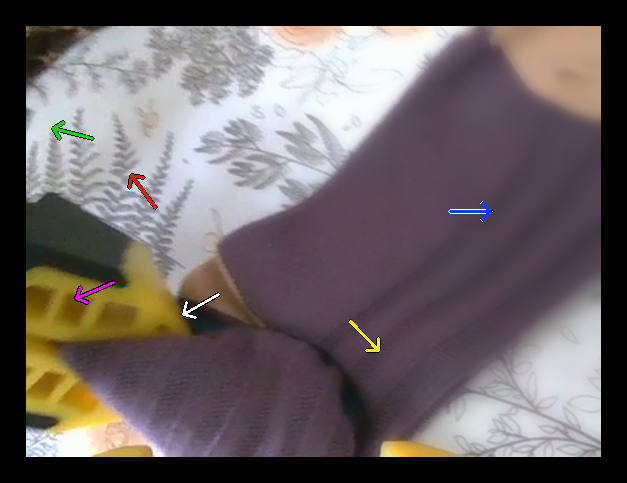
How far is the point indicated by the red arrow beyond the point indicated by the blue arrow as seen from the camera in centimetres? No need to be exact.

10cm more distance.

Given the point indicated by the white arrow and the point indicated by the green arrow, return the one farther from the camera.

It would be the point indicated by the green arrow.

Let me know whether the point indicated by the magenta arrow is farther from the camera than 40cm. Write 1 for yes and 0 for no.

0

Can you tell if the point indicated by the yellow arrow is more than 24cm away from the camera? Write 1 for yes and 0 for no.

0

